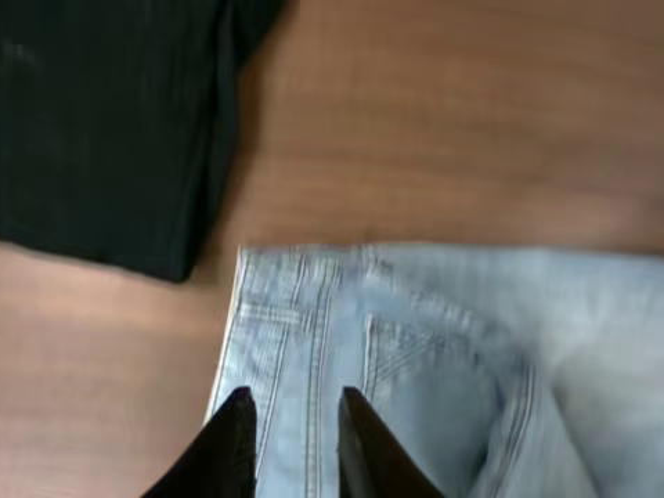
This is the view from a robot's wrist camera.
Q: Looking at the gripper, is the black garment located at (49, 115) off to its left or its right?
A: left
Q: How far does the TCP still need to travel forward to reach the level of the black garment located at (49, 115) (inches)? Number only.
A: 8.8
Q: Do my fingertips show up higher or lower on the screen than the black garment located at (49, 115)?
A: lower
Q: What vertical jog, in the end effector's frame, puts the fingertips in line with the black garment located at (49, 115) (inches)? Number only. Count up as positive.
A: 0.9
